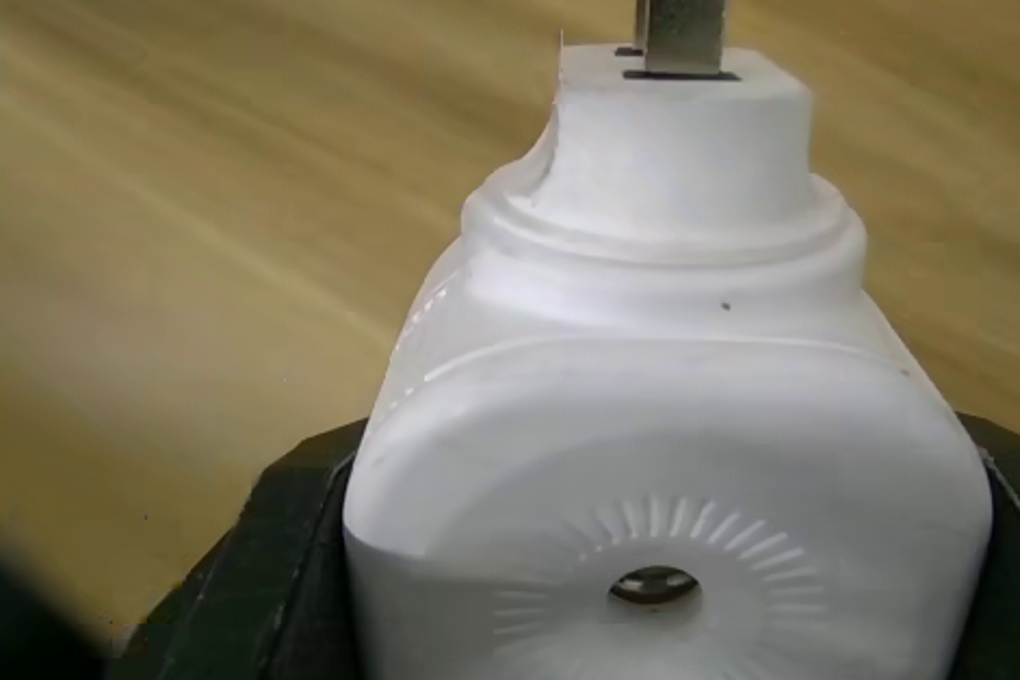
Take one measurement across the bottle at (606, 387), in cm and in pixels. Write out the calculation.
Real span ~ 4.7 cm
Edge pixels: (347, 494), (860, 283)
Apparent span = sqrt((860 - 347)**2 + (494 - 283)**2) = 555 px
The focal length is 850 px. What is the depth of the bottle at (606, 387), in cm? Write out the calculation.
Depth = focal length * real span / apparent span = 850 * 4.7 / 555 = 7.2 cm
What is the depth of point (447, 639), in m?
0.074
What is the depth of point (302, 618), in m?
0.063
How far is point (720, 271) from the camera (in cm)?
6.8
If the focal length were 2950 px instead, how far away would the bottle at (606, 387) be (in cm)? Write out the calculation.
Depth = focal length * real span / apparent span = 2950 * 4.7 / 555 = 25.0 cm
